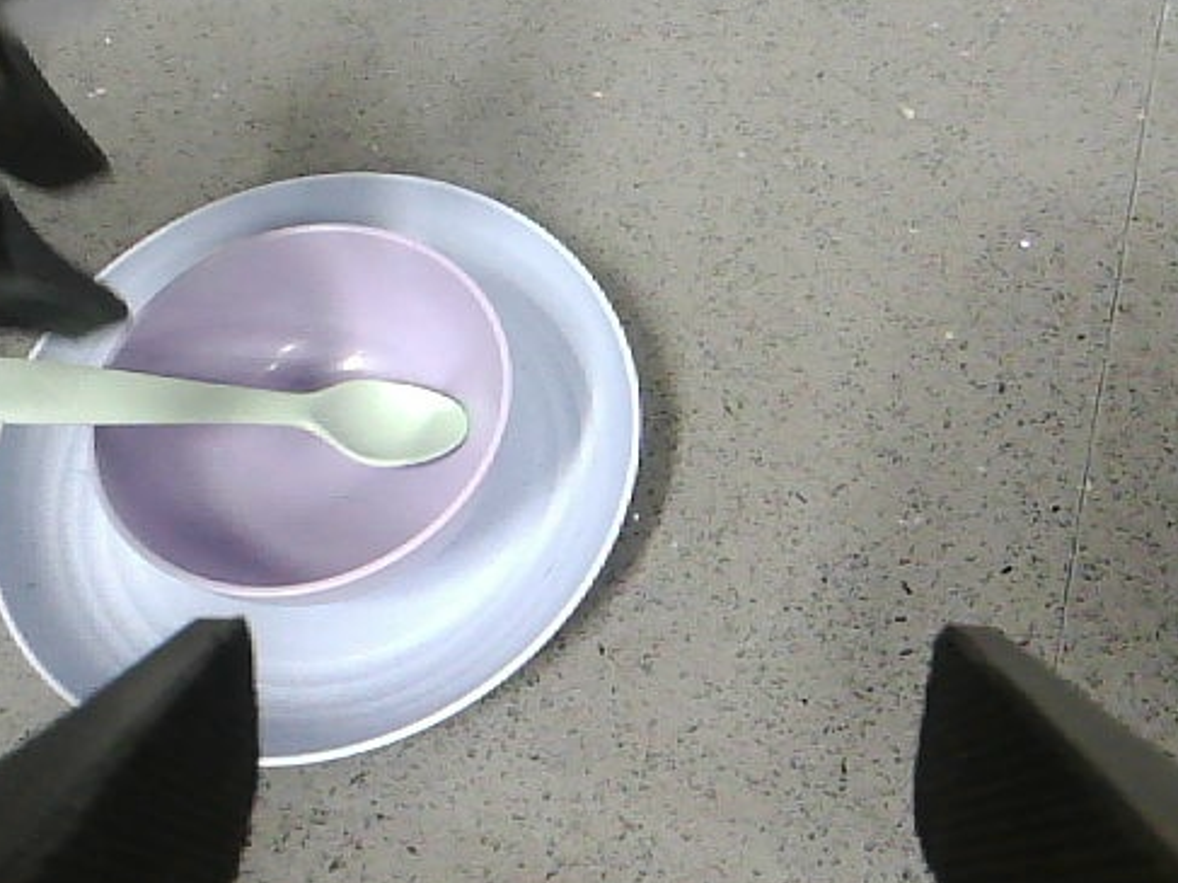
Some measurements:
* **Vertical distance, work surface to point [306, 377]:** 1.6 centimeters
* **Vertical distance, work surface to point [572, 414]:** 1.6 centimeters
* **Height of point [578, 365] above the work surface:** 1.9 centimeters
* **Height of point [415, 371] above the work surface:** 1.7 centimeters
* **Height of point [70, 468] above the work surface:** 1.7 centimeters
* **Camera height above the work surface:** 37.2 centimeters
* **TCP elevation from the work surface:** 25.3 centimeters
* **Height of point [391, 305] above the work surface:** 3.5 centimeters
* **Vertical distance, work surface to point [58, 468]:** 1.8 centimeters
